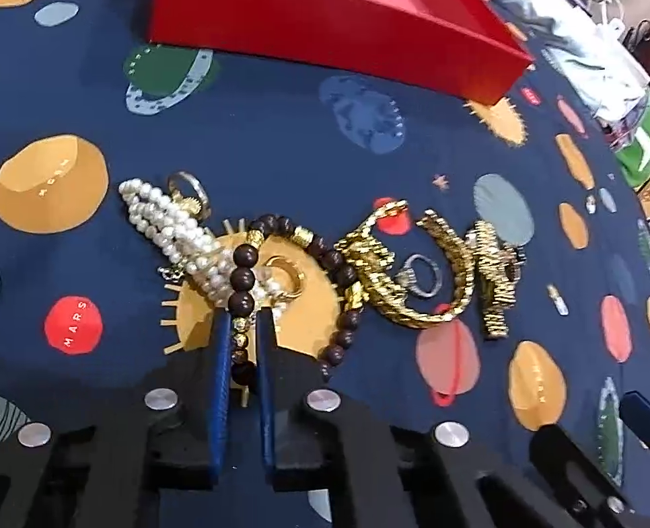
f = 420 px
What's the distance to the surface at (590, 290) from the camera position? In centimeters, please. The surface at (590, 290) sits about 24 cm away.
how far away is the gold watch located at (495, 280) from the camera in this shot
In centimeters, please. It's roughly 19 cm from the lens.
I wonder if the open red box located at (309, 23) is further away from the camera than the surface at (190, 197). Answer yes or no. yes
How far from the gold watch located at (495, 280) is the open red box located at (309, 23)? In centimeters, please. Approximately 15 cm.
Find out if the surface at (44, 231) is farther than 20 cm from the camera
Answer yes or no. no
